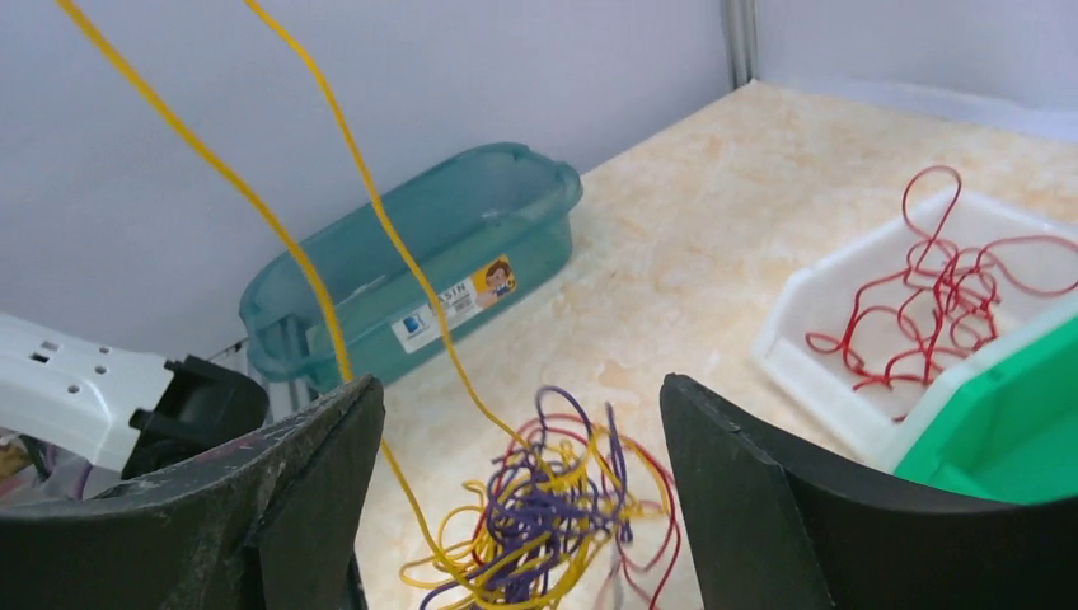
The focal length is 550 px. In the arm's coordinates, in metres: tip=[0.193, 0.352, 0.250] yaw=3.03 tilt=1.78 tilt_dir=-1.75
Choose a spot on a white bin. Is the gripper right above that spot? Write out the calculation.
White bin: at (793, 333)
Spot straight below the gripper: below the image
Error right in the image ≈ 0.137 m
Error up in the image ≈ 0.185 m
Image right, in the arm's axes = (cos(yaw), sin(yaw)) = (cos(3.03), sin(3.03)) = (-0.994, 0.111)
Image up, in the arm's axes = (-sin(yaw), cos(yaw)) = (-0.111, -0.994)
Move = error right × image right + error up × image up = 0.137 × (-0.994, 0.111) + 0.185 × (-0.111, -0.994) = (-0.157, -0.169) m
New position = tip + move = (0.193, 0.352) + (-0.157, -0.169) = (0.036, 0.183) m
Length of the move = √((-0.157)² + (-0.169)²) = 0.231 m
Lined up (within 0.02 m)? 0.231 ≥ 0.02, so no
